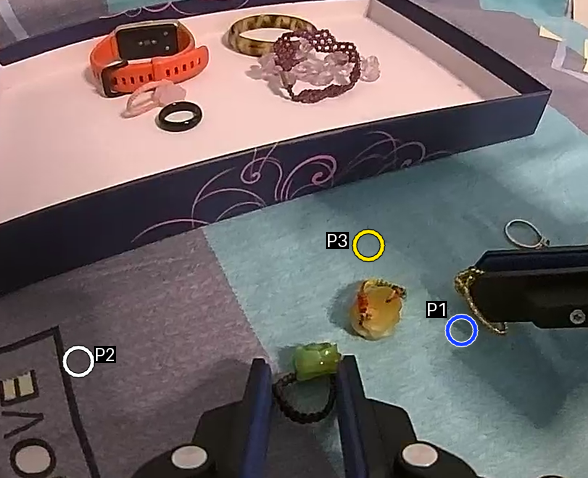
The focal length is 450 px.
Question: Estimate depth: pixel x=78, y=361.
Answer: 128 mm.

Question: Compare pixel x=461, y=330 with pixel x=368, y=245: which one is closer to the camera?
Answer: Pixel x=461, y=330.

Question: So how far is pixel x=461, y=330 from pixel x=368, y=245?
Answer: 48 mm.

